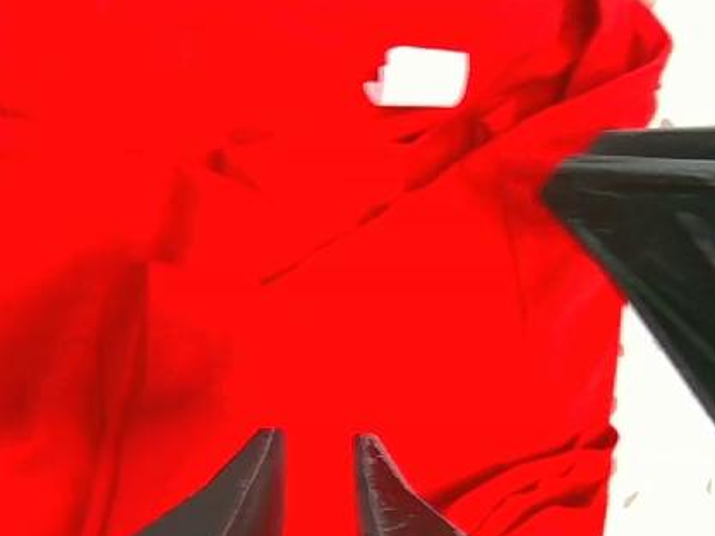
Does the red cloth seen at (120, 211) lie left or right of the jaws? Left.
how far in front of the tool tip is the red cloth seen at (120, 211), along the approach 5.0 centimetres.
